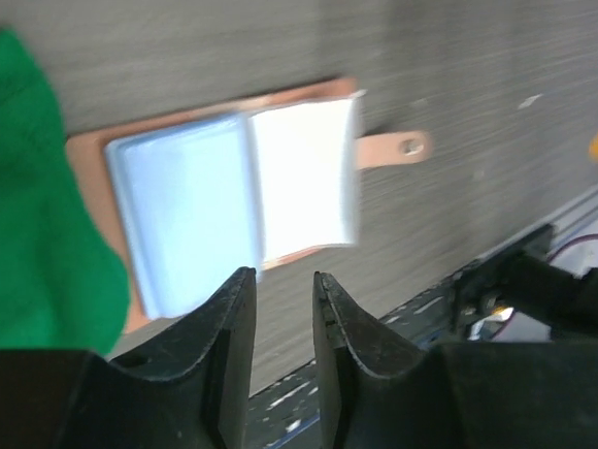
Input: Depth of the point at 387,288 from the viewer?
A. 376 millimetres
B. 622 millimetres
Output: A.
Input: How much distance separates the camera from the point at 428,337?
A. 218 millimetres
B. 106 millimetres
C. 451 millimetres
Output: C.
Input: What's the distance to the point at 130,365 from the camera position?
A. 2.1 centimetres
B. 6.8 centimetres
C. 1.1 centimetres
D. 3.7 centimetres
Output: B.
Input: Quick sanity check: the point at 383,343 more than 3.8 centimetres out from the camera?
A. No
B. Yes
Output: B.
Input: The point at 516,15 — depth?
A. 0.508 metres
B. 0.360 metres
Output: B.
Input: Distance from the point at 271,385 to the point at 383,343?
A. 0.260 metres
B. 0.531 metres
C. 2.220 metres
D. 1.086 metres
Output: A.
